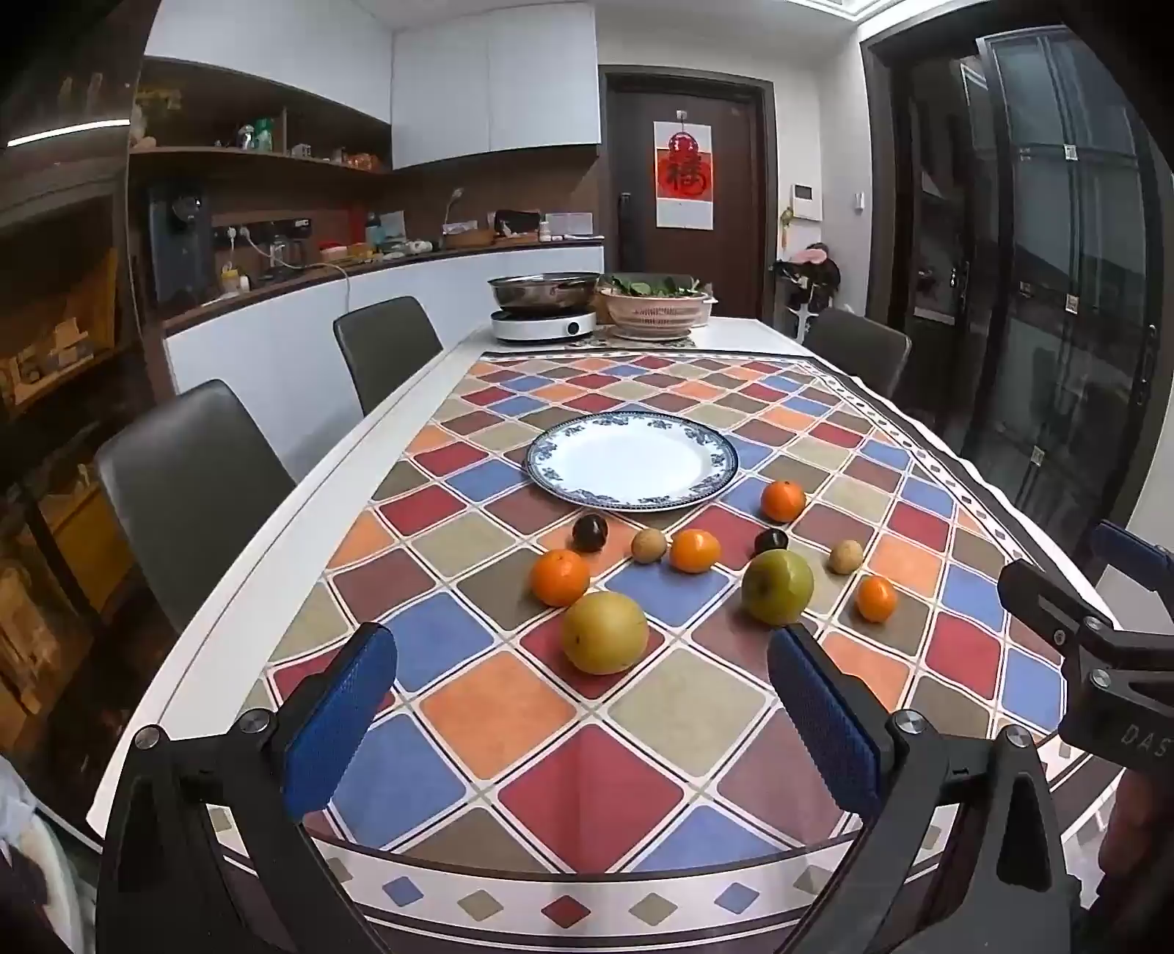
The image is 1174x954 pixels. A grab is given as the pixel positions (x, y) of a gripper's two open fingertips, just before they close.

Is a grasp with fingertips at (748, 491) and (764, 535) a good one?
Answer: No

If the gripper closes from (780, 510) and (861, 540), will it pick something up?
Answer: No

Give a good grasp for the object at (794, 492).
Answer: [[739, 499], [820, 529]]

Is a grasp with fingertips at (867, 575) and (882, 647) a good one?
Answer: Yes

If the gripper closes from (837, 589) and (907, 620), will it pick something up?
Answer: Yes

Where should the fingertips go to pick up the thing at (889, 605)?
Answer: [[842, 592], [901, 624]]

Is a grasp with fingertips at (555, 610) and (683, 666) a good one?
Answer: Yes

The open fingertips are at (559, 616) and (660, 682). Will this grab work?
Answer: Yes

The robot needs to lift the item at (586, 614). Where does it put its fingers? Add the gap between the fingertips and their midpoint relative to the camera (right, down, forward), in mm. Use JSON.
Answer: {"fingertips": [[544, 648], [665, 649]], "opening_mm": 71, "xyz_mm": [13, 87, 251]}

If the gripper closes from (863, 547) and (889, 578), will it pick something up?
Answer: No

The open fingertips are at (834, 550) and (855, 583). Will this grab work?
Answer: Yes

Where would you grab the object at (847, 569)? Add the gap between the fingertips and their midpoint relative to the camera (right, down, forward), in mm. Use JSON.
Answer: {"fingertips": [[812, 568], [875, 564]], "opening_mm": 61, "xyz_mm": [206, 53, 308]}

